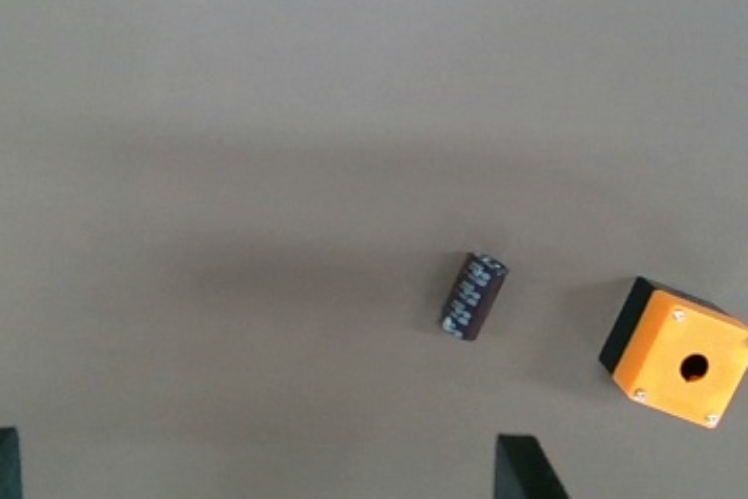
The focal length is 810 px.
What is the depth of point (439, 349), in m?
0.632
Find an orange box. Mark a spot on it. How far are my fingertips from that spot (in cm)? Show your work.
Where the fingertips would meet: pixel (265, 454), depth ≈ 16.4 cm
Orange box: pixel (678, 353), depth ≈ 56.9 cm
Forward = object depth - fingertip depth = 56.9 - 16.4 = 40.5 cm
Right of the fingertips ≈ 26.5 cm
Down from the fingertips ≈ 7.8 cm
Straight-line distance = sqrt(forward^2 + right^2 + down^2) = sqrt(40.5^2 + 26.5^2 + 7.8^2) = 49.0 cm
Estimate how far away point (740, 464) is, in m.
0.655
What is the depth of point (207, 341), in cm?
62.8
